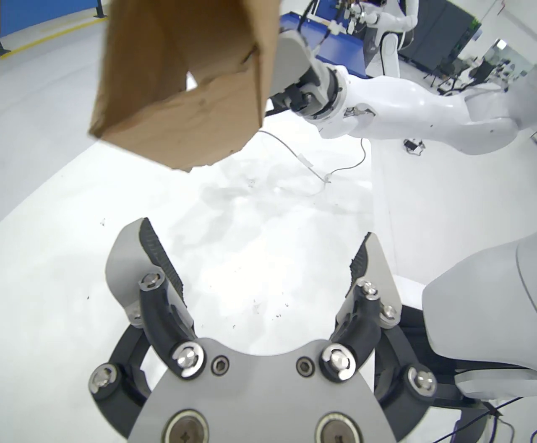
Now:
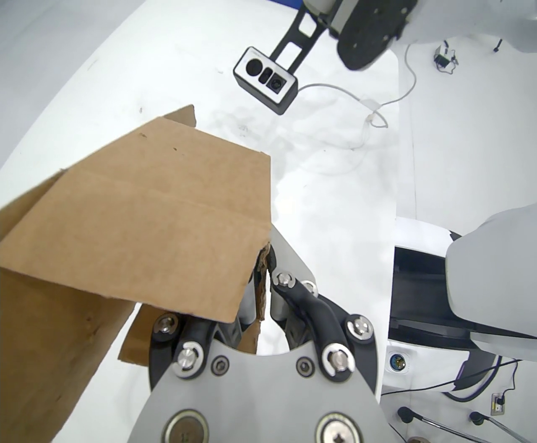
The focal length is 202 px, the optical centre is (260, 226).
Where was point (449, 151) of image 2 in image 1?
[422, 218]
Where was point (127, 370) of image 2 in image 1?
hidden
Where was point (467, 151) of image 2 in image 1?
[439, 219]
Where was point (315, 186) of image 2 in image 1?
[307, 229]
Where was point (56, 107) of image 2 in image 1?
[102, 148]
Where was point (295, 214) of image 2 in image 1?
[291, 250]
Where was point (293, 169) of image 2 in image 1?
[289, 215]
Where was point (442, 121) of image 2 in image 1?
[413, 194]
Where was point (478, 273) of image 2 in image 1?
[449, 310]
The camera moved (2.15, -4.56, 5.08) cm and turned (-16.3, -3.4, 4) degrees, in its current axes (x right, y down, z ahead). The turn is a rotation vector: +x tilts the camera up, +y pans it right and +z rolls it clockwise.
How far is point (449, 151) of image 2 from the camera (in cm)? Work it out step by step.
In image 1: (422, 218)
Lens distortion: too large to triangulate
Depth ≈ 138.5 cm
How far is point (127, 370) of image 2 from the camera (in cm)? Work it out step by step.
In image 1: hidden, so can't triangulate
Depth ≈ 21.3 cm
